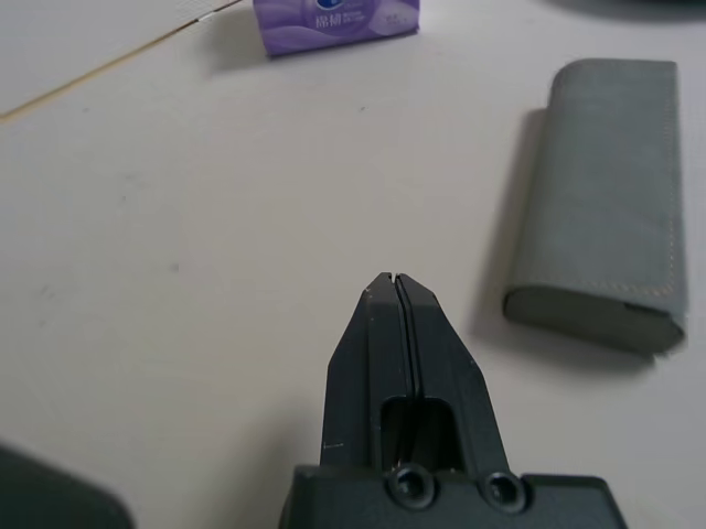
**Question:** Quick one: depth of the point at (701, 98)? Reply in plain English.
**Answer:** 23.2 cm, roughly.

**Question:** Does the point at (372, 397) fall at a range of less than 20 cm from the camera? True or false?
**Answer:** true

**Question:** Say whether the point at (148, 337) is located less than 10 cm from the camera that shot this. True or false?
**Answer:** false

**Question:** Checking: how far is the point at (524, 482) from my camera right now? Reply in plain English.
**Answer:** Its depth is about 6.2 cm.

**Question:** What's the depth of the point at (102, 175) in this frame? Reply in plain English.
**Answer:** 26.6 cm from the camera.

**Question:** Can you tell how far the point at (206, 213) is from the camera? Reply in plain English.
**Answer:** 23.3 cm or so.

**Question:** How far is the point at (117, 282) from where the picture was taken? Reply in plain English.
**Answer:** I'd estimate 21.3 cm.

